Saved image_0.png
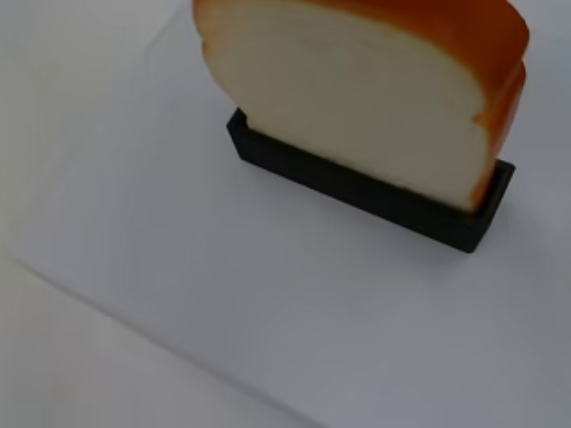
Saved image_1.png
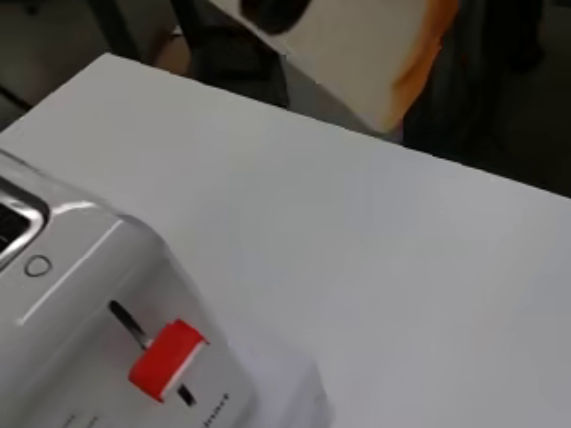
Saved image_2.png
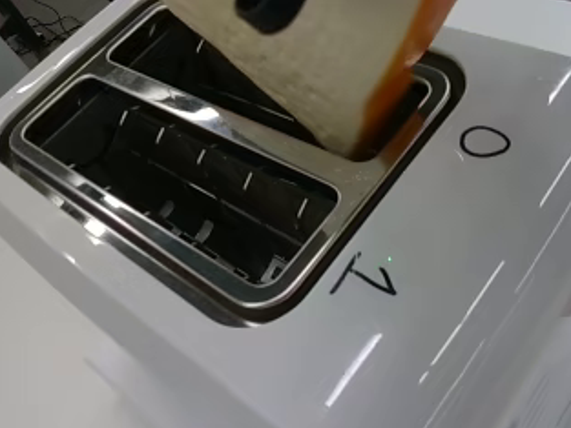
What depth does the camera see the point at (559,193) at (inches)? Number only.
5.7
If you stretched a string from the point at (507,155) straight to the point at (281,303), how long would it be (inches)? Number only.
2.9
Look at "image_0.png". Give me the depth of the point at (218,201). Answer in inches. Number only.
15.7
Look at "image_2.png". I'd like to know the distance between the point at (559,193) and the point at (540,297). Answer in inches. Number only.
1.1
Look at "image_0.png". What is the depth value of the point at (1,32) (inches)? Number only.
19.3
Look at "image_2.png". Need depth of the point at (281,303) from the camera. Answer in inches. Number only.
5.8
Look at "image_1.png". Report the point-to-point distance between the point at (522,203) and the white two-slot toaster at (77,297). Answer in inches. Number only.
16.9
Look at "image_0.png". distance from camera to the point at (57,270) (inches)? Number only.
15.5
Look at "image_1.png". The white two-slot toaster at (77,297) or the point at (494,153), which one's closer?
white two-slot toaster at (77,297)
